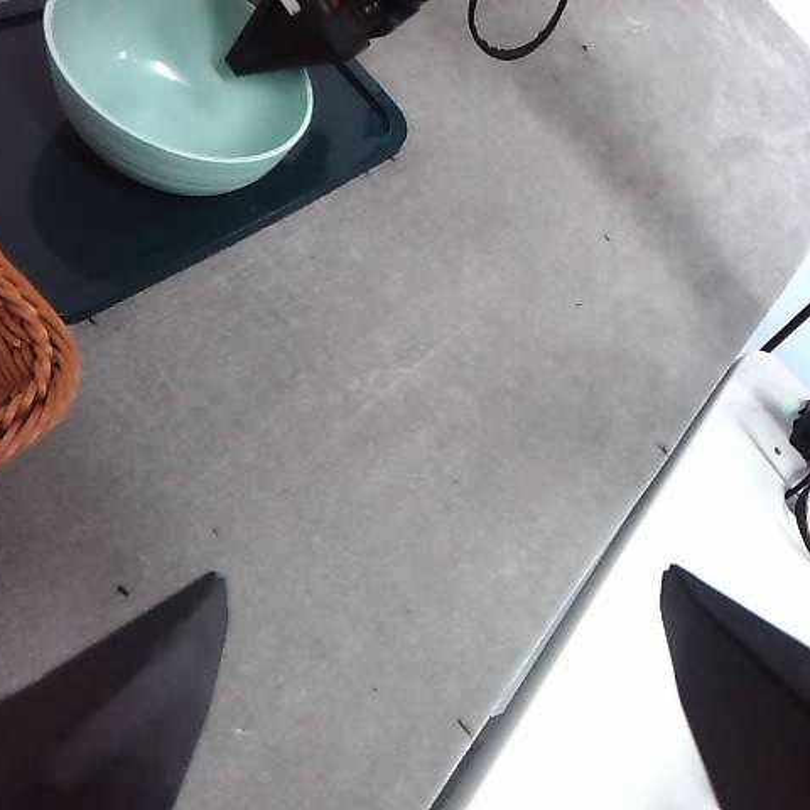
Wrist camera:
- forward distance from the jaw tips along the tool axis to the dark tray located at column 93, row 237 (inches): 10.3
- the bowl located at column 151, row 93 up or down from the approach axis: up
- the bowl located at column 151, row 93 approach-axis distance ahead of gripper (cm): 33.5
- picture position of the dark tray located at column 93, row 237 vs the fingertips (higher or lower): higher
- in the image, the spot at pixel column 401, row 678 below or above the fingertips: below
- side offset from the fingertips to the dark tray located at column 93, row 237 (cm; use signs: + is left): 16.6
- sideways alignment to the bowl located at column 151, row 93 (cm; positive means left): 15.7
